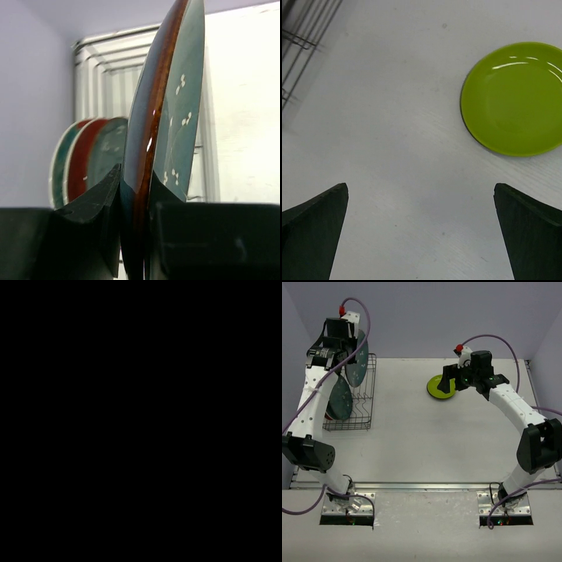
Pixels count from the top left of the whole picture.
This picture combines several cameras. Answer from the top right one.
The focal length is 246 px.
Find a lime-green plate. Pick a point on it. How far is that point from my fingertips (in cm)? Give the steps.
Where the fingertips would meet: at (419, 189), depth ≈ 14.9 cm
Lime-green plate: at (524, 98), depth ≈ 32.0 cm
Ahead = object depth - fingertip depth = 32.0 - 14.9 = 17.1 cm
Right of the fingertips ≈ 13.6 cm
Down from the fingertips ≈ -9.3 cm
Distance = sqrt(ahead^2 + right^2 + down^2) = sqrt(17.1^2 + 13.6^2 + (-9.3)^2) = 23.7 cm
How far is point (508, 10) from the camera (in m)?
0.354
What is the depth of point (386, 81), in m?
0.399
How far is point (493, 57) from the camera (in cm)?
33.1
